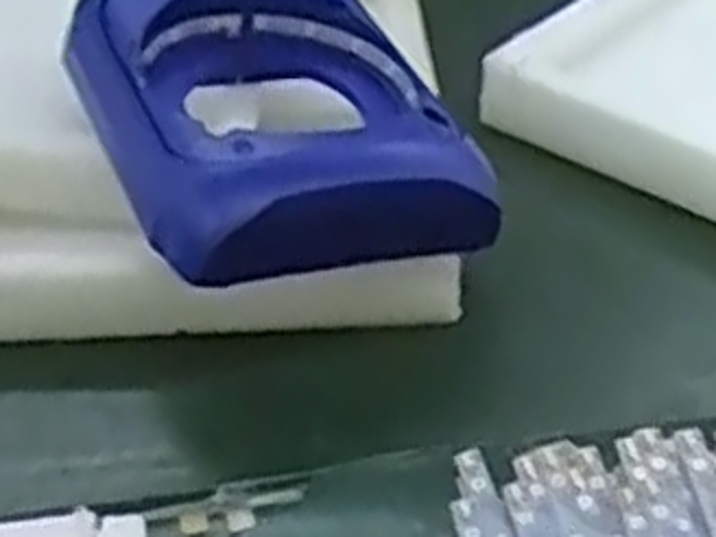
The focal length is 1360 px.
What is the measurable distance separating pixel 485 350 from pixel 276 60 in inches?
8.59

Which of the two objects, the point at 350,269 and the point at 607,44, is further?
the point at 607,44

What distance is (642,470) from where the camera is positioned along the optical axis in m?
0.545

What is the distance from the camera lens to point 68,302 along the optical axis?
683 mm

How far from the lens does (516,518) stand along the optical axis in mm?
541

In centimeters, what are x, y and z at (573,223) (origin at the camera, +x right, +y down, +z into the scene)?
(11.9, -2.5, 75.4)

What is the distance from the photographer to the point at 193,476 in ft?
2.003

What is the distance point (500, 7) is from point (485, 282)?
34.9 cm

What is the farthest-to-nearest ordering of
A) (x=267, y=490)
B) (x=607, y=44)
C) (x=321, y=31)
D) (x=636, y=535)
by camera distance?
(x=607, y=44), (x=321, y=31), (x=267, y=490), (x=636, y=535)

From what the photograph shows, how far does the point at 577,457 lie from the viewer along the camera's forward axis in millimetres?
552

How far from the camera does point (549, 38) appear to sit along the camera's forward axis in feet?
2.850

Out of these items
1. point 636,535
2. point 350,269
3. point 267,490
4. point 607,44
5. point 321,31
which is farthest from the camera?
point 607,44

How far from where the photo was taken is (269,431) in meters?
0.619

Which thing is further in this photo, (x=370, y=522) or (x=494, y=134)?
(x=494, y=134)

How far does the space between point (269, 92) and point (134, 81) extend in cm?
8.1

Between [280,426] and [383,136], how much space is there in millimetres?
155

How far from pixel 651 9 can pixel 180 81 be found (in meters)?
0.362

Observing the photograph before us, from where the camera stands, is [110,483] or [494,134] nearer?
[110,483]

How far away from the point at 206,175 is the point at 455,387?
160 mm

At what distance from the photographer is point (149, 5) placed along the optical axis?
0.749 meters

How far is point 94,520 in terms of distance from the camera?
51.7 cm

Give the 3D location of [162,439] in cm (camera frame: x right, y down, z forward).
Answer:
(-8.9, 7.8, 61.8)

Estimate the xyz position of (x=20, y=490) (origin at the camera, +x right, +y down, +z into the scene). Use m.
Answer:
(-0.151, 0.099, 0.604)
